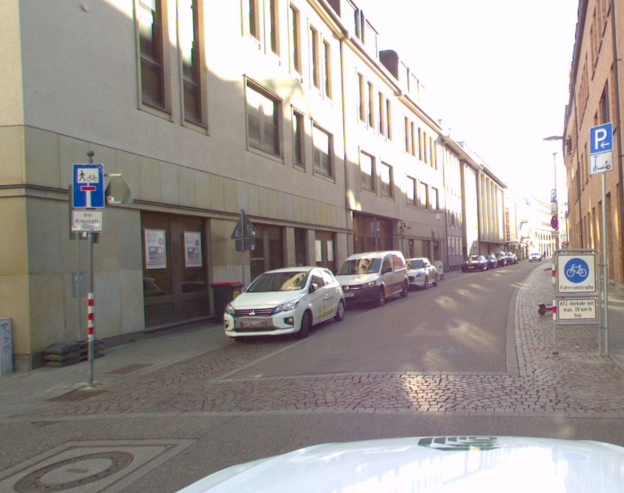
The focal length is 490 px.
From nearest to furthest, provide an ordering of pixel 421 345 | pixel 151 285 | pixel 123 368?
1. pixel 421 345
2. pixel 123 368
3. pixel 151 285

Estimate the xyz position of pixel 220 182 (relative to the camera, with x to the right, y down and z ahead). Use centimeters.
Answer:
(-225, -171, 1449)

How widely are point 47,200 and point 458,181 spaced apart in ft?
136

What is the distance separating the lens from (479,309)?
12404mm

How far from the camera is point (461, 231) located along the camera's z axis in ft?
154

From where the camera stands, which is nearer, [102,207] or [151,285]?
[102,207]

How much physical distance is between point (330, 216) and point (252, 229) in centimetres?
756

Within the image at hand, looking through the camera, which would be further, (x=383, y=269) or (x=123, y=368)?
(x=383, y=269)

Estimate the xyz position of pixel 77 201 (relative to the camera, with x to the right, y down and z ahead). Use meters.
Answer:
(-3.82, -0.77, 9.95)

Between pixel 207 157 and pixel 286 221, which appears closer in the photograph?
pixel 207 157

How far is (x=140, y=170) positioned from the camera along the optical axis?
469 inches

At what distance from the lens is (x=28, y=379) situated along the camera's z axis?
885 cm

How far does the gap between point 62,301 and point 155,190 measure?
3183 millimetres

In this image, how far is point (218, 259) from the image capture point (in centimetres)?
1436

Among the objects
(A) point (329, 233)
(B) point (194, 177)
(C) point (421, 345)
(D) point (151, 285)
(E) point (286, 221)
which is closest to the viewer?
(C) point (421, 345)

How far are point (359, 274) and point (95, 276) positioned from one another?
7759 mm

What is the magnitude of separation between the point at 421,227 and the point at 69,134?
89.5ft

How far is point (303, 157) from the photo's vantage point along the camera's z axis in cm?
1957

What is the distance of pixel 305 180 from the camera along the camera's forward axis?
1950cm

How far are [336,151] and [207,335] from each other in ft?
42.4

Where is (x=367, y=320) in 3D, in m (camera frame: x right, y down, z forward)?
(1.43, 1.82, 12.15)

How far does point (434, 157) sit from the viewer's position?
38.9 metres

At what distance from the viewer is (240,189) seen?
1546cm
